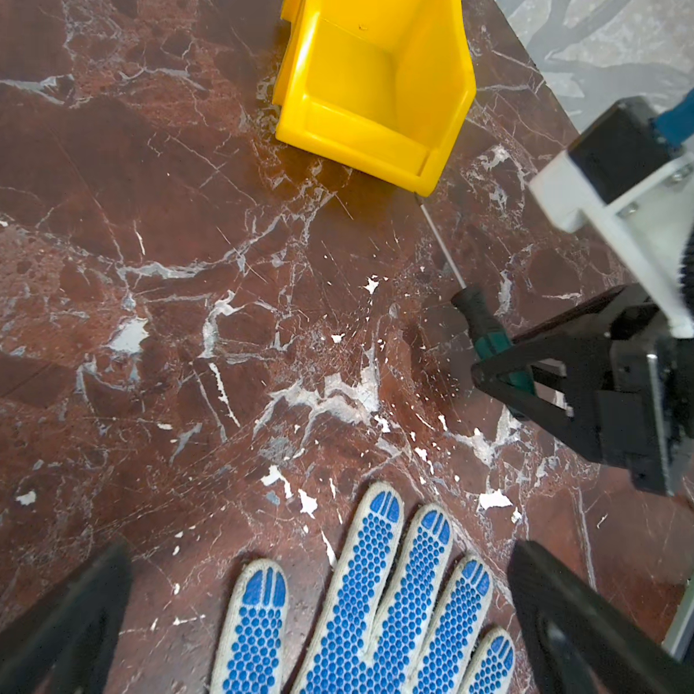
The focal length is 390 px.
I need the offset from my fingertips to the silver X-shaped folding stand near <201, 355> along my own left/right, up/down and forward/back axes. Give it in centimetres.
no silver X-shaped folding stand in view
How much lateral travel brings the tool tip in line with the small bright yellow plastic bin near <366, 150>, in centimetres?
right: 3.2 centimetres
